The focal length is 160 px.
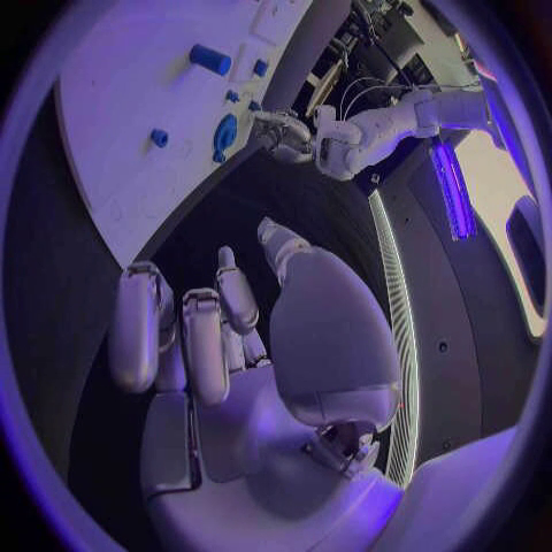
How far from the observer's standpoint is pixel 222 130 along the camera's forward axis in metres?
0.208

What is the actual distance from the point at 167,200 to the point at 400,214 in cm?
228.5

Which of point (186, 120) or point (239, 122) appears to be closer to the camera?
point (186, 120)

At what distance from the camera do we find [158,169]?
0.462 ft

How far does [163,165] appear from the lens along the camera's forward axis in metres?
0.146

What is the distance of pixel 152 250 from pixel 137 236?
0.241ft

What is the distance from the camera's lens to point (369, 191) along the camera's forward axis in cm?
213.2

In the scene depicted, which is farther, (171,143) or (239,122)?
(239,122)

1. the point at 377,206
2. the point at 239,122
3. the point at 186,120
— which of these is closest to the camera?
the point at 186,120

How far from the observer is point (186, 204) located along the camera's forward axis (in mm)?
276

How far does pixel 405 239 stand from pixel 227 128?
191.9 centimetres

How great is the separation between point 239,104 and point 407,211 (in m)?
2.157

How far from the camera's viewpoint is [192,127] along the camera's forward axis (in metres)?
0.153

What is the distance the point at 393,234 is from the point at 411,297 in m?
0.761

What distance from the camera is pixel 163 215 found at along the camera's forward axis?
0.681 ft

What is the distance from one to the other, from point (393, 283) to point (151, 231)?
1761mm

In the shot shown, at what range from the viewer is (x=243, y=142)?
34.3 centimetres

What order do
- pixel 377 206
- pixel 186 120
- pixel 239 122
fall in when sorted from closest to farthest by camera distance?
1. pixel 186 120
2. pixel 239 122
3. pixel 377 206

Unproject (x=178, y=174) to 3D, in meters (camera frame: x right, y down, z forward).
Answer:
(-0.140, -0.123, 0.189)

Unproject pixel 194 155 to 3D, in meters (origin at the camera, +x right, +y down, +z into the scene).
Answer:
(-0.122, -0.154, 0.200)

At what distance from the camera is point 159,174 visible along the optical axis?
14.8cm

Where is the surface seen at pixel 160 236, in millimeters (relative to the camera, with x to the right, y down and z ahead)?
(-204, -59, 237)
